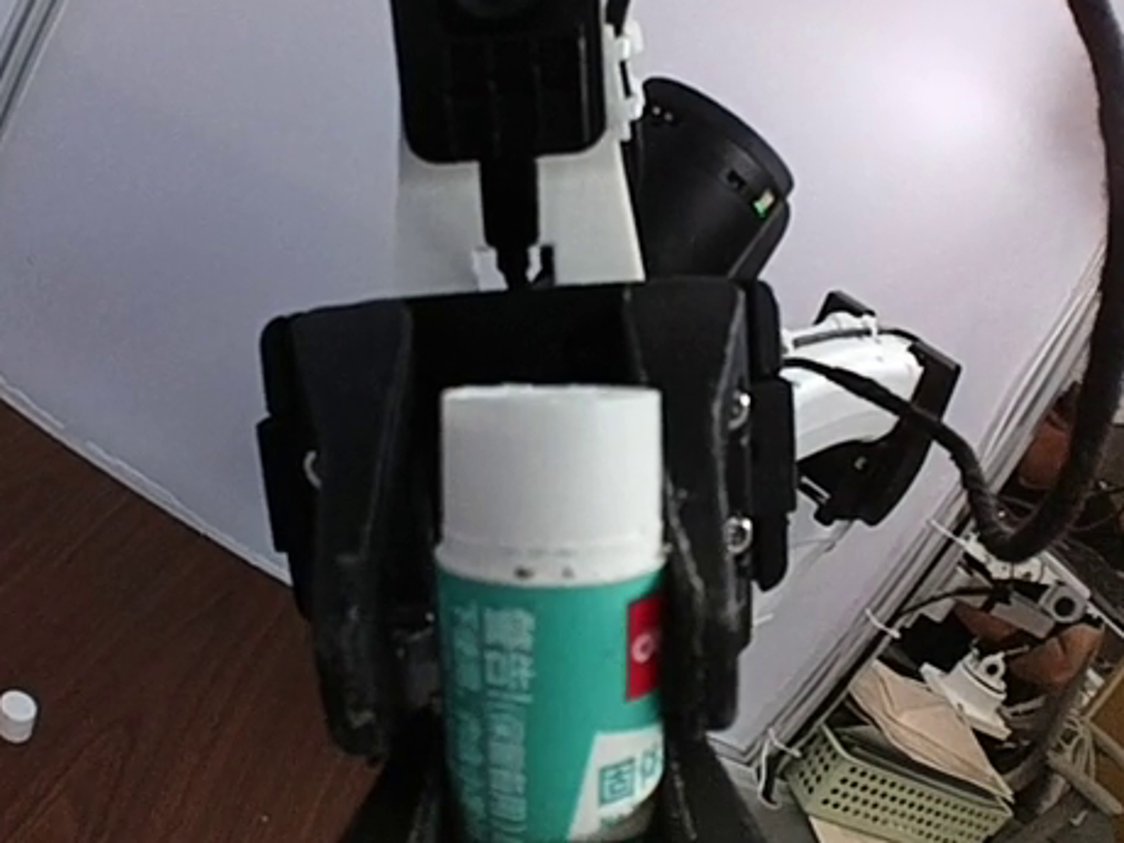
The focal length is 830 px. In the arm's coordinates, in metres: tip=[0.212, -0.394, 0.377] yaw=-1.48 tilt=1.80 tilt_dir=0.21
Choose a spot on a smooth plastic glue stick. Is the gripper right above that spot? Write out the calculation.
Smooth plastic glue stick: at (551, 685)
Going straight down, the gripper lands at: (553, 747)
Offset right in the picture ≈ -0.013 m
Offset up in the picture ≈ -0.023 m (measured in the arm's xy plane; from this camera angle, the point appears above the landing spot)
Picture right, in the arm's axes = (cos(yaw), sin(yaw)) = (cos(-1.48), sin(-1.48)) = (0.091, -0.996)
Picture up, in the arm's axes = (-sin(yaw), cos(yaw)) = (0.996, 0.091)
Move = offset right · picture right + offset up · picture up = -0.013 · (0.091, -0.996) + (-0.023) · (0.996, 0.091) = (-0.024, 0.011) m
New position = tip + move = (0.212, -0.394) + (-0.024, 0.011) = (0.188, -0.383) m
Length of the move = √((-0.024)² + 0.011²) = 0.026 m
Lined up (within 0.02 m)? 0.026 ≥ 0.02, so no
